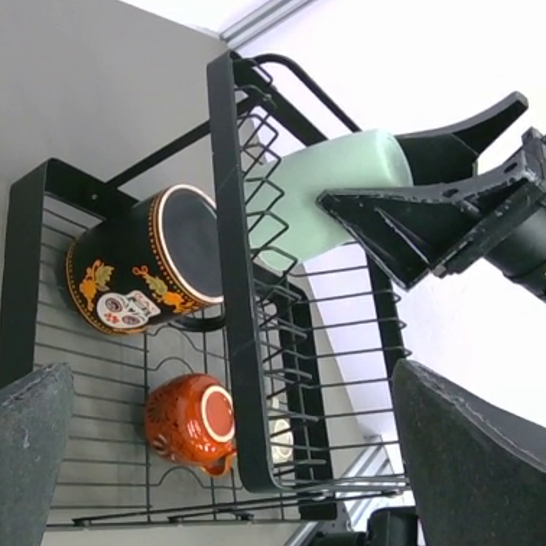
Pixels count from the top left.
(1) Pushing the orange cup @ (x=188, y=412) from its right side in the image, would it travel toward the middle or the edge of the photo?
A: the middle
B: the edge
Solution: B
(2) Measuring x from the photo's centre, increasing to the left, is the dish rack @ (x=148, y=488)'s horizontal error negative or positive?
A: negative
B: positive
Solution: B
